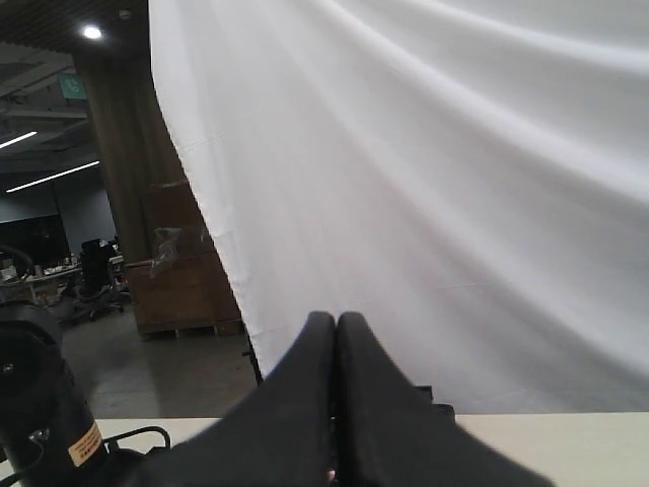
i need the depth for the surface at 81,421
(Unit: cm) 39.0
Quick one: the pale tabletop at 569,446 or the black machine housing at 35,396, which is farther out from the camera? pale tabletop
What is the Euclidean distance between the pale tabletop at 569,446 and the wooden crate at 188,290? (Unit: cm) 303.1
From the camera, how far is the white drape at 425,182? (Unit: cm) 75.0
In this photo, does the wooden crate at 188,290 lie less than 800 centimetres from the point the shot was taken from? Yep.
Depth estimate for the surface at 390,280, please. (Unit: cm) 81.4
